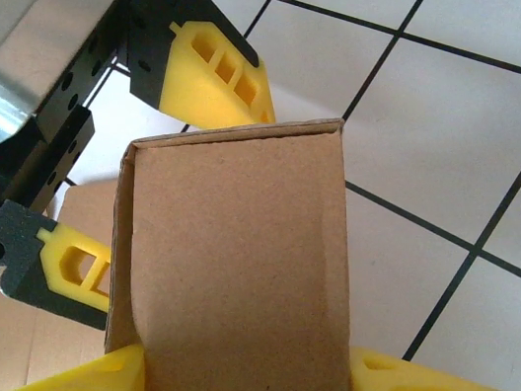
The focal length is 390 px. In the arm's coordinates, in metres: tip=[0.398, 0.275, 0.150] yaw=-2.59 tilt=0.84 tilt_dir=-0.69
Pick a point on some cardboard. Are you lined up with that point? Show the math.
Cardboard: at (230, 248)
Going straight down, the gripper lands at: (244, 367)
Offset right in the picture ≈ 0.004 m
Offset up in the picture ≈ 0.025 m
Picture right, in the arm's axes = (cos(yaw), sin(yaw)) = (cos(-2.59), sin(-2.59)) = (-0.852, -0.524)
Picture up, in the arm's axes = (-sin(yaw), cos(yaw)) = (0.524, -0.852)
Move = offset right × picture right + offset up × picture up = 0.004 × (-0.852, -0.524) + 0.025 × (0.524, -0.852) = (0.010, -0.023) m
Target = tip + move = (0.398, 0.275) + (0.010, -0.023) = (0.408, 0.252) m
Length of the move = √(0.010² + (-0.023)²) = 0.025 m
Lined up (within 0.02 m)? 0.025 ≥ 0.02, so no
